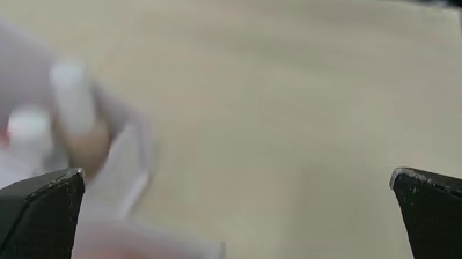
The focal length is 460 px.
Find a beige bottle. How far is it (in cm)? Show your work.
Position in the image: (85, 132)
Edge pixels: (59, 126), (95, 112)
Apparent span = √((95 - 59)² + (126 - 112)²) = 39 px
True span ≈ 2.6 cm
Distance = focal length · true span / apparent span = 460 · 2.6 / 39 = 30.7 cm
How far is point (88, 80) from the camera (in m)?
0.31
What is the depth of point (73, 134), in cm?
31.2
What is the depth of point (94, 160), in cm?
32.7
